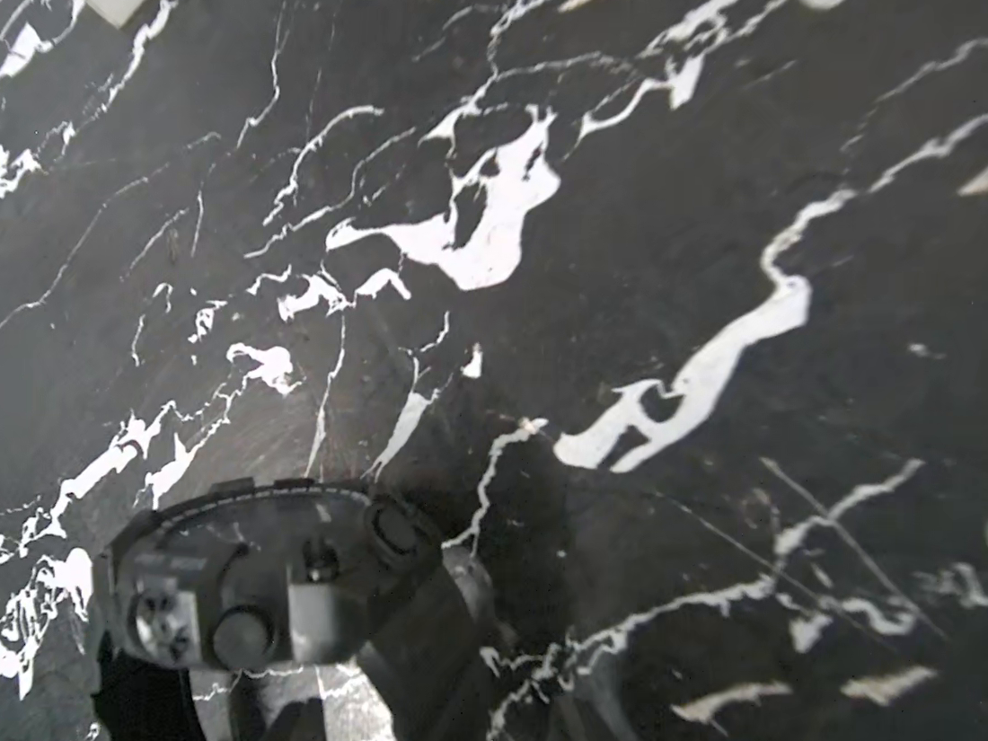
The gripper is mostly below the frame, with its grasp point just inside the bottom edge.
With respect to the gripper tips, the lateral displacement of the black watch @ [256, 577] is 3 cm to the left.
